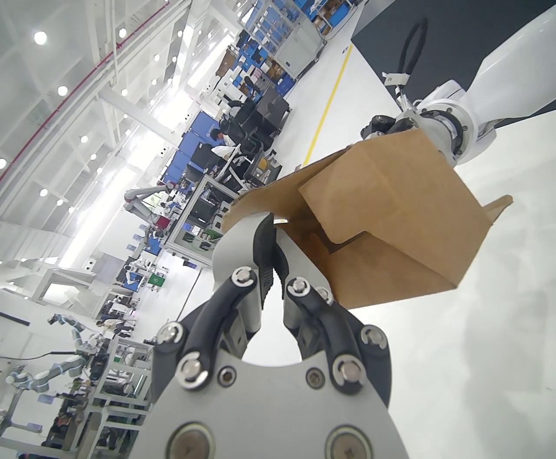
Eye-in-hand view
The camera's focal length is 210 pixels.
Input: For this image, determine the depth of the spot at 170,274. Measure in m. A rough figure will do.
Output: Depth: 6.43 m.
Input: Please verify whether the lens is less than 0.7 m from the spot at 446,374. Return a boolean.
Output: true
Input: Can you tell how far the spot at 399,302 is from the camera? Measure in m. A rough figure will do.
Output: 0.44 m, roughly.
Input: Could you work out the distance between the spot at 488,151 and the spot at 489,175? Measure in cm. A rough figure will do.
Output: Roughly 7 cm.
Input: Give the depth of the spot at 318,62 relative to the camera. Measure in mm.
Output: 4628 mm, roughly.
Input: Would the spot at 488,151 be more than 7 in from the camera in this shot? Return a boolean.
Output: true
